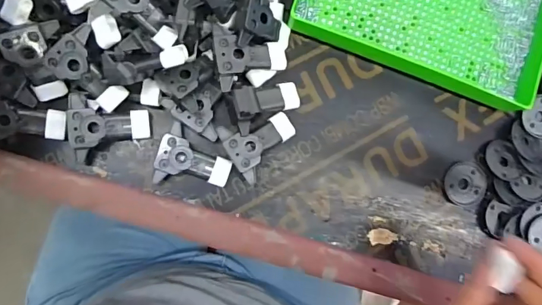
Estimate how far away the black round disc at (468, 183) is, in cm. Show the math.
Edge pixels: (465, 161), (465, 206)
Real size ~ 4.5 cm
Size in pixels = 206 - 161 = 45 px
Focal length ~ 430 px
Distance = focal length * real size / size in pixels = 430 * 4.5 / 45 = 43.0 cm
